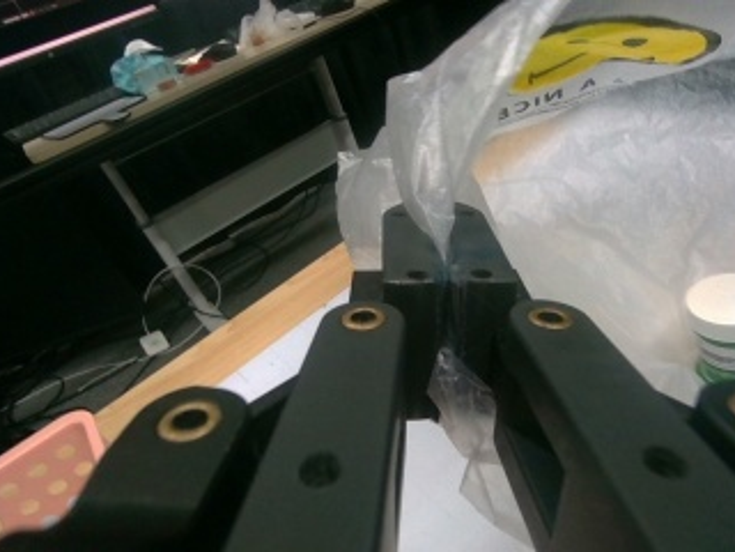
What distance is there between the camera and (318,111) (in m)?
1.80

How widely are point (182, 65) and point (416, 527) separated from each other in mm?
1282

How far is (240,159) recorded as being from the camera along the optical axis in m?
1.71

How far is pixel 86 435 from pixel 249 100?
152.4 cm

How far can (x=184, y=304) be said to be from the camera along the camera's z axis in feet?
5.67

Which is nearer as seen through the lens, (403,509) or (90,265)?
(403,509)

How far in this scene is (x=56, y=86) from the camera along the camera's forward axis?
1384 mm

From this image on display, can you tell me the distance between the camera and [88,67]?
138.9cm

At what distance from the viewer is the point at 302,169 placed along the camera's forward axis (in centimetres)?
184.7

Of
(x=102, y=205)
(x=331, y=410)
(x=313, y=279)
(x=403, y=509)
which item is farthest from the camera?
(x=102, y=205)

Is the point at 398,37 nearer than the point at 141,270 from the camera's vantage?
No

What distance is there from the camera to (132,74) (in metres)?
1.20

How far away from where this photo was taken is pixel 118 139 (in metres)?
0.97

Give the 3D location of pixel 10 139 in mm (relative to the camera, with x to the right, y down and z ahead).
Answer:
(-787, -302, 1155)

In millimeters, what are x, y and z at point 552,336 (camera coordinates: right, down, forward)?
(28, 9, 73)

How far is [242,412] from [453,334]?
0.142 ft

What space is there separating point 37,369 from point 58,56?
1.06 meters

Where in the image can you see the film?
[653, 173]
